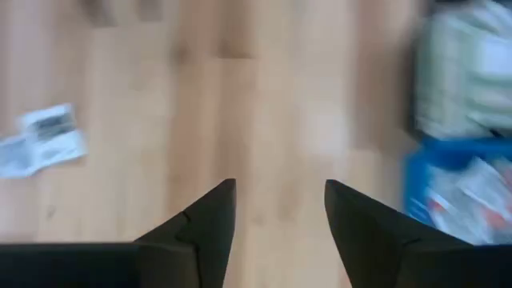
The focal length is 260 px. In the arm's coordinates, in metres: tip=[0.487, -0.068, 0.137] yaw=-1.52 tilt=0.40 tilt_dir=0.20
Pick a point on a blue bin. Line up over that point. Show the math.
Blue bin: pixel (486, 147)
Where the gripper would land: (278, 170)
Offset right in the picture ≈ 0.145 m
Offset up in the picture ≈ 0.020 m
Picture right, in the arm's axes = (cos(yaw), sin(yaw)) = (cos(-1.52), sin(-1.52)) = (0.051, -0.999)
Picture up, in the arm's axes = (-sin(yaw), cos(yaw)) = (0.999, 0.051)
Move = offset right × picture right + offset up × picture up = 0.145 × (0.051, -0.999) + 0.020 × (0.999, 0.051) = (0.027, -0.144) m
Goal = tip + move = (0.487, -0.068) + (0.027, -0.144) = (0.514, -0.212) m
Length of the move = √(0.027² + (-0.144)²) = 0.147 m
Already lined up (within 0.02 m)? 0.147 ≥ 0.02, so no
